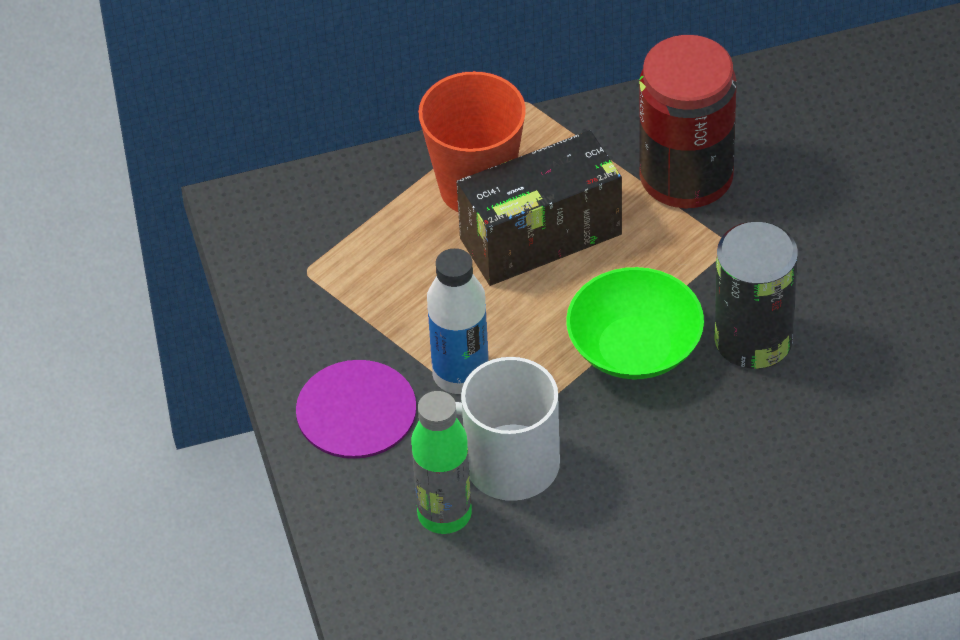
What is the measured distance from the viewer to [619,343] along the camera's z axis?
3.028 metres

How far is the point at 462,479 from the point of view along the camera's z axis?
2872 mm

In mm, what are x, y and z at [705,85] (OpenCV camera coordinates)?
(190, -197, 3020)

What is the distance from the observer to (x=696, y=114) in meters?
3.024

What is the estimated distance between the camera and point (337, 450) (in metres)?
2.968

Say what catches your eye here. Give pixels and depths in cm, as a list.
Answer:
- coaster (356, 409): 299.4 cm
- bottle (456, 321): 292.9 cm

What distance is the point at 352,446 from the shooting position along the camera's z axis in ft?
9.746

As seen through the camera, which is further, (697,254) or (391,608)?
(697,254)

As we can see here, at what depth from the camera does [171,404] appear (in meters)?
3.954

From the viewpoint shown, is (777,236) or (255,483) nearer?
(777,236)

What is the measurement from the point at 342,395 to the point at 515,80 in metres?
0.783

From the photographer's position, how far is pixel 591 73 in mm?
3731

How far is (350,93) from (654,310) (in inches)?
27.76

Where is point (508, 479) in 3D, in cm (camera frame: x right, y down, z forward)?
(2.3, 13.0, 291.3)

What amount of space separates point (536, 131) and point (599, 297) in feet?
0.708

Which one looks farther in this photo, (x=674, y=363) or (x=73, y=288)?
(x=73, y=288)

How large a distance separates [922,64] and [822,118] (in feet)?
0.368

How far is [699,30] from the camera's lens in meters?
3.727
